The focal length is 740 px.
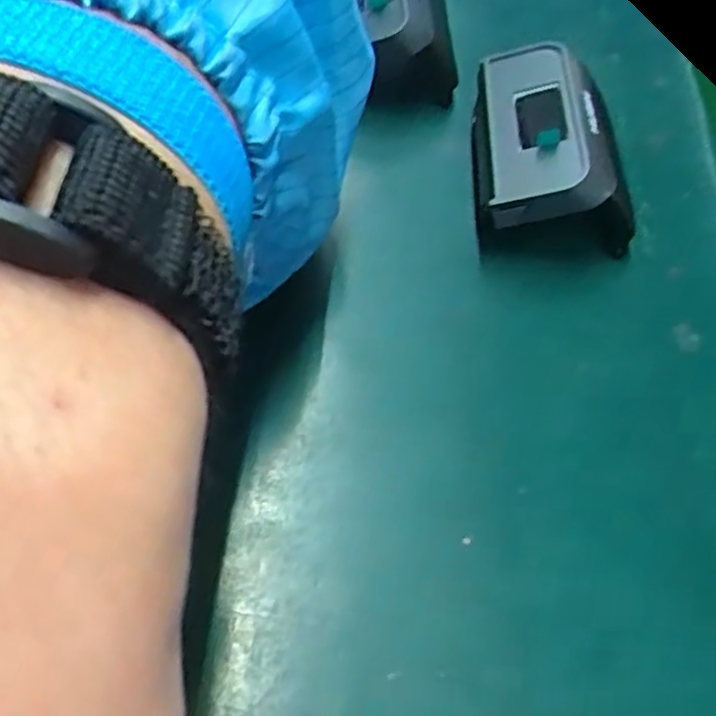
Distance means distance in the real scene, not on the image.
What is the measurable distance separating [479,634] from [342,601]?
1.16 inches

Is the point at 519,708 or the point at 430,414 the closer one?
the point at 519,708

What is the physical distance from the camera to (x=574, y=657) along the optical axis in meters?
0.153

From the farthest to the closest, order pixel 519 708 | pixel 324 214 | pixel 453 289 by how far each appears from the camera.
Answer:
1. pixel 453 289
2. pixel 324 214
3. pixel 519 708

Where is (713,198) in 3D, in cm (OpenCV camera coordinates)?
(11.5, -5.2, 23.8)

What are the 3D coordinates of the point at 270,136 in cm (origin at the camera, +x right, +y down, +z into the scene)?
(-1.6, -4.0, 13.3)

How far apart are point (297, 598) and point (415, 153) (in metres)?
0.152

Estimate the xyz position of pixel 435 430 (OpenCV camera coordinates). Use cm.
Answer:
(1.9, 1.8, 18.3)

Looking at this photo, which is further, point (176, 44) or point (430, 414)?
point (430, 414)

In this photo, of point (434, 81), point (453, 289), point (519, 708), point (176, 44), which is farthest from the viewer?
point (434, 81)

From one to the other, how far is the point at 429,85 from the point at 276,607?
0.186 meters

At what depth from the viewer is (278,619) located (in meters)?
0.151

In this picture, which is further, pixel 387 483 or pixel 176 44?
pixel 387 483

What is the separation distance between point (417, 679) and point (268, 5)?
13.2 cm

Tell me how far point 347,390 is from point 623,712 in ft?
0.306

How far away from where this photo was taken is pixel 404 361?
192mm

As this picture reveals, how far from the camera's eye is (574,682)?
0.494ft

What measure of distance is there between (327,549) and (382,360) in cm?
5.4

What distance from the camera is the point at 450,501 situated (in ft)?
0.565

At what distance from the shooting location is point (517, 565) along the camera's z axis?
16.4 cm

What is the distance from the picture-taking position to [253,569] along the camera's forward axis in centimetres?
15.7

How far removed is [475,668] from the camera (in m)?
0.150

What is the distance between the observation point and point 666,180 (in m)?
0.246
